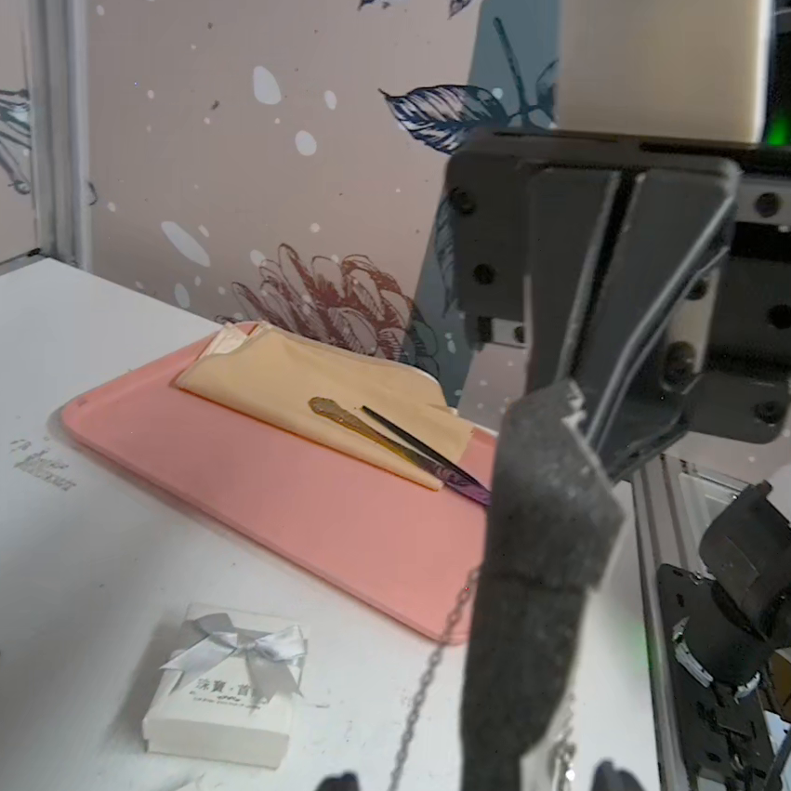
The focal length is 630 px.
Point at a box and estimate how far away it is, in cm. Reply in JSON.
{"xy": [219, 716], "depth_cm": 32.9}
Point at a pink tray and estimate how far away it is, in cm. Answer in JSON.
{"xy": [387, 537], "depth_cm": 52.1}
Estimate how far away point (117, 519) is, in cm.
45.5
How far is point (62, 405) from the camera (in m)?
0.53
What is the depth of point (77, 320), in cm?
63.0
